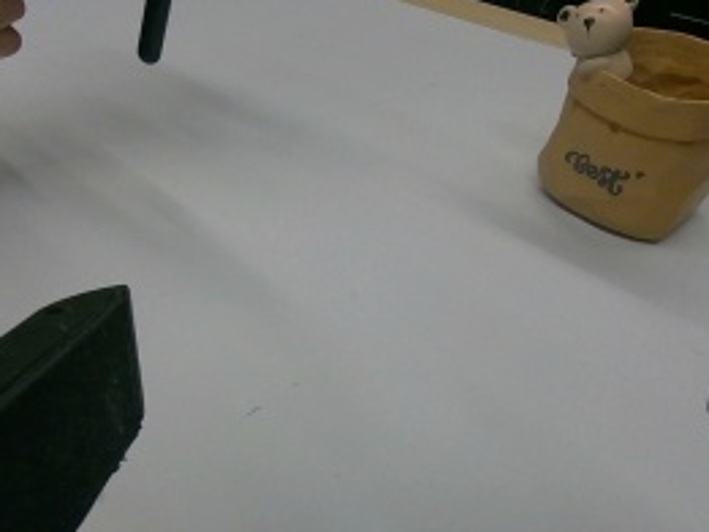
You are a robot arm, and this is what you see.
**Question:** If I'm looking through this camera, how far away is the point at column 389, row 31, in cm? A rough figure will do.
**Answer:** 50 cm.

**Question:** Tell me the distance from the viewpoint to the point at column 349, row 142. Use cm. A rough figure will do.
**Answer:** The point at column 349, row 142 sits about 36 cm away.

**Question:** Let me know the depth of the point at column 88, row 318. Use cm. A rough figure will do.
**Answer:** It's roughly 8 cm from the lens.

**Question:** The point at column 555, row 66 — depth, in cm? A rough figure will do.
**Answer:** Maybe 44 cm.

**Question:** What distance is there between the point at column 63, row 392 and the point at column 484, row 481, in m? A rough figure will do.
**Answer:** About 0.16 m, straight-line.

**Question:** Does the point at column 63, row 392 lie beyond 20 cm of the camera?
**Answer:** no

